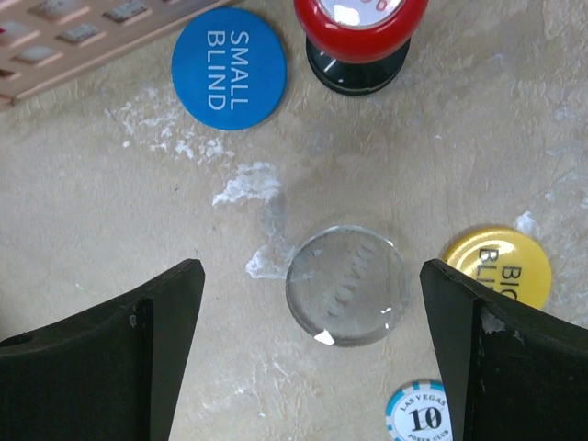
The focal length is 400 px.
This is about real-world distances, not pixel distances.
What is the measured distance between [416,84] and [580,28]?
0.068 meters

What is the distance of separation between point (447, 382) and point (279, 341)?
9.7 cm

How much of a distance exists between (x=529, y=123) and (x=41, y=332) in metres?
0.184

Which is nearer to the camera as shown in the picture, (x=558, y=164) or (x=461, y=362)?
(x=461, y=362)

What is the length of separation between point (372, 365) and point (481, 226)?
8.5 cm

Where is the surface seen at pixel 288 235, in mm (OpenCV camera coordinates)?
(-3, 7, 188)

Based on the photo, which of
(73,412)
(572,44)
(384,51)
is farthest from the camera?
(572,44)

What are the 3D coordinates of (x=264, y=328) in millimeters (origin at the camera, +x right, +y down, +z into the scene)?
(-15, 54, 198)

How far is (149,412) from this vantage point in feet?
0.339

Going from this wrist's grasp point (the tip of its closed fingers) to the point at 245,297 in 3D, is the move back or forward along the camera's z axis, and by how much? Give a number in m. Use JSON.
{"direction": "forward", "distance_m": 0.047}

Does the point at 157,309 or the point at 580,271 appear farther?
the point at 580,271

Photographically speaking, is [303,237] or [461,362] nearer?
[461,362]

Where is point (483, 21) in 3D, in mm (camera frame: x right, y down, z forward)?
(78, -82, 160)

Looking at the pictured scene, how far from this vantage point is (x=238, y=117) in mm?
175

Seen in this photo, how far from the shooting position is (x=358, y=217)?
0.596 feet

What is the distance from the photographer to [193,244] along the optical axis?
0.639 ft

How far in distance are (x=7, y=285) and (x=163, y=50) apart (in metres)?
0.145

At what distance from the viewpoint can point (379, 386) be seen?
0.644 feet

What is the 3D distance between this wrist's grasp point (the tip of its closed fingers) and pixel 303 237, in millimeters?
39

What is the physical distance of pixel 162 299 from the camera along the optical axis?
0.368 ft

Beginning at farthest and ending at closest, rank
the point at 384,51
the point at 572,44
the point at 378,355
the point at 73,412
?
1. the point at 378,355
2. the point at 572,44
3. the point at 384,51
4. the point at 73,412

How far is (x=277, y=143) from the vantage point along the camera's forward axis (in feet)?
0.592

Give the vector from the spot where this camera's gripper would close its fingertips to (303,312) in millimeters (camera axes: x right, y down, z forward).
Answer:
(-2, 27, 44)

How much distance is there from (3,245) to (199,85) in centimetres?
13.2

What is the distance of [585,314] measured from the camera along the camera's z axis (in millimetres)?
176

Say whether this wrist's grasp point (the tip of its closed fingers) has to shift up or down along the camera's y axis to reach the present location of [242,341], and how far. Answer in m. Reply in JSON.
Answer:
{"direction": "down", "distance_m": 0.043}

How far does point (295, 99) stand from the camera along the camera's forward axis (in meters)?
0.176
